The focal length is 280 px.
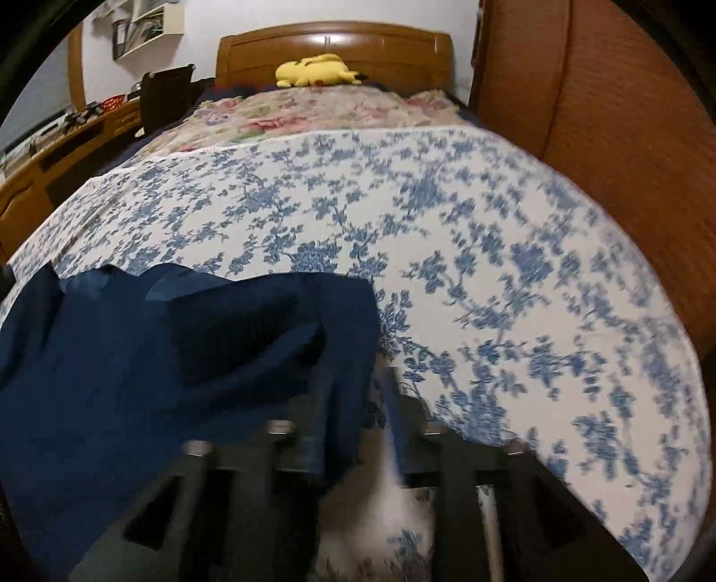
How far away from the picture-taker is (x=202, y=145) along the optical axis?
59.1 centimetres

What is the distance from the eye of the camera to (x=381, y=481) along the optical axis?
146 millimetres

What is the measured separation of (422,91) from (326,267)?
152.3cm

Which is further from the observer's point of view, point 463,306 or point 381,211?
point 381,211

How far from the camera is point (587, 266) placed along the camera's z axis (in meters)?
0.250

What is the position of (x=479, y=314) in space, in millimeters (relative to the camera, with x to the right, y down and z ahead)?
(109, 9, 229)

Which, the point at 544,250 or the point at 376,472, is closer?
the point at 376,472

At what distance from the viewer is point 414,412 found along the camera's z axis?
89mm

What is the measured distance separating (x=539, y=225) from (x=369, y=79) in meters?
1.411

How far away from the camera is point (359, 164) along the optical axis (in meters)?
0.429

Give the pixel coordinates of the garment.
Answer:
(156,358)

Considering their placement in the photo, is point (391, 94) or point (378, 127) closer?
point (378, 127)

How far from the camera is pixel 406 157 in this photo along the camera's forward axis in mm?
436

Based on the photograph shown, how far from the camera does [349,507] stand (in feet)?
0.439

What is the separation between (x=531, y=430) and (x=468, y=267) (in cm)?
16.8

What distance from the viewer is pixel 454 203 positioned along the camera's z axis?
1.096 feet

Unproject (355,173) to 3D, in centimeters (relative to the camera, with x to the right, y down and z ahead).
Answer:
(0.1, -20.7, 40.7)

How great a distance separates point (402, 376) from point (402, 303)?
69 millimetres
